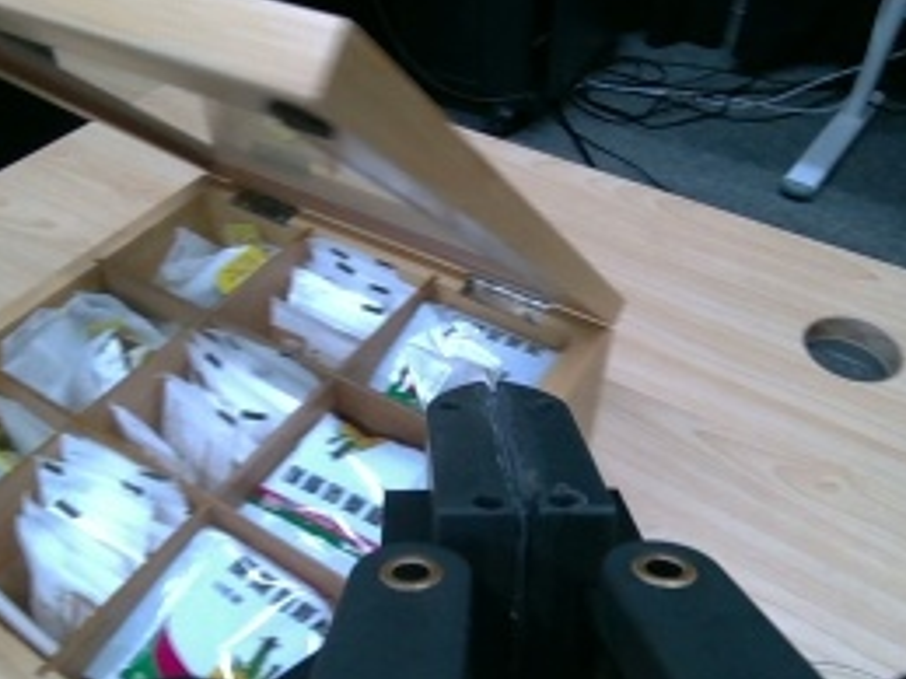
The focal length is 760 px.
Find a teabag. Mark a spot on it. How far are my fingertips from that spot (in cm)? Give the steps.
Where the fingertips would meet: pixel (489, 436), depth ≈ 11.2 cm
Teabag: pixel (313, 505), depth ≈ 26.3 cm
Ahead = object depth - fingertip depth = 26.3 - 11.2 = 15.1 cm
Right of the fingertips ≈ -4.9 cm
Down from the fingertips ≈ 3.3 cm
Total distance = √(ahead² + right² + down²) = √(15.1² + (-4.9)² + 3.3²) = 16.2 cm
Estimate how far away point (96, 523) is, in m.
0.256
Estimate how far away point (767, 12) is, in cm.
190.6
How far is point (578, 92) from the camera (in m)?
1.959
